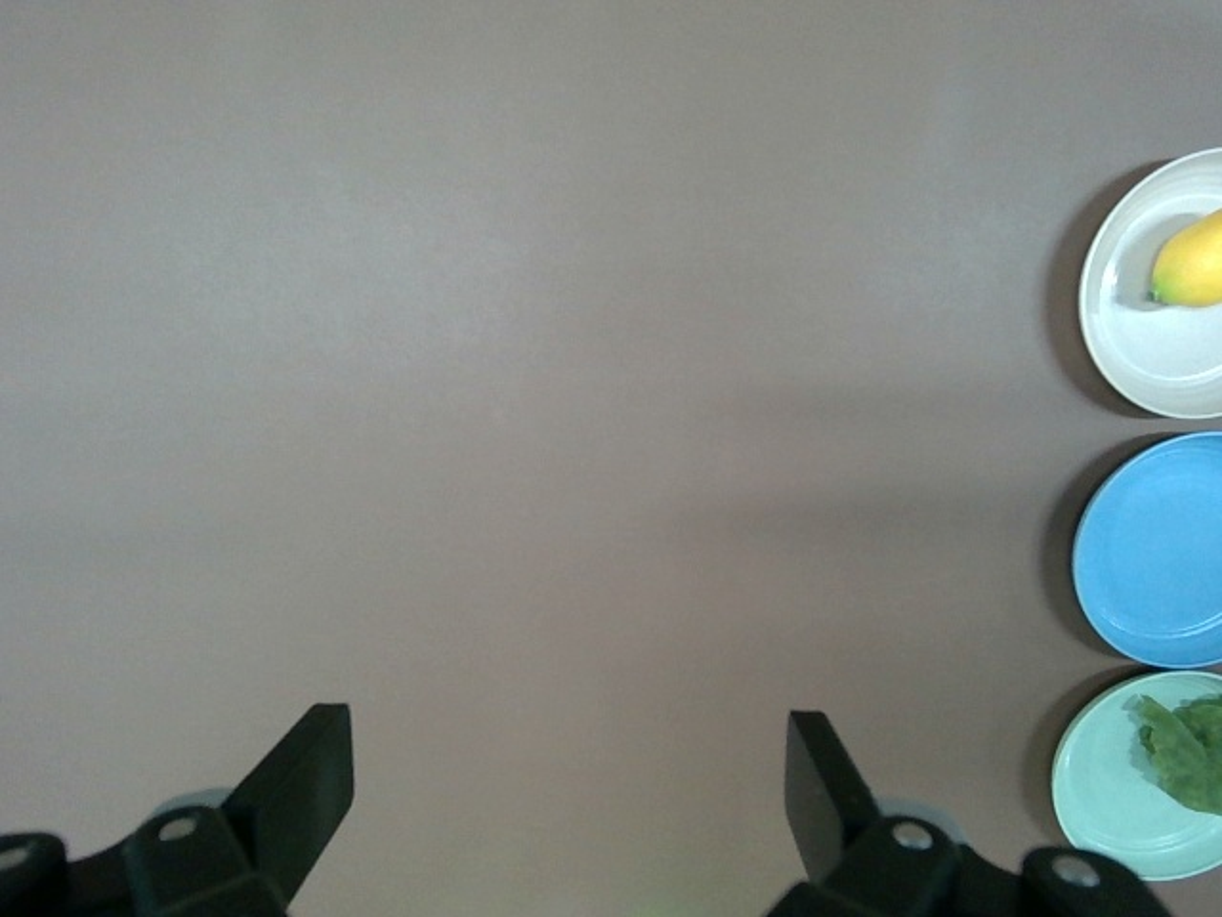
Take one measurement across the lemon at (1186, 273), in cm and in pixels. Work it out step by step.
True size ≈ 5.5 cm
Edge pixels: (1186, 228), (1186, 306)
Apparent size = 306 - 228 = 78 px
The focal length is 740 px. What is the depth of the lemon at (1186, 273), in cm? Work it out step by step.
Distance from the camera = focal length * true size / apparent size = 740 * 5.5 / 78 = 52.2 cm
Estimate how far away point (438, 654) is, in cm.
62.7
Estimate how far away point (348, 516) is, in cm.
60.5
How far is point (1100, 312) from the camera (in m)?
0.561
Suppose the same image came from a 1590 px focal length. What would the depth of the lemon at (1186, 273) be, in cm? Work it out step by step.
Distance from the camera = focal length * true size / apparent size = 1590 * 5.5 / 78 = 112.1 cm
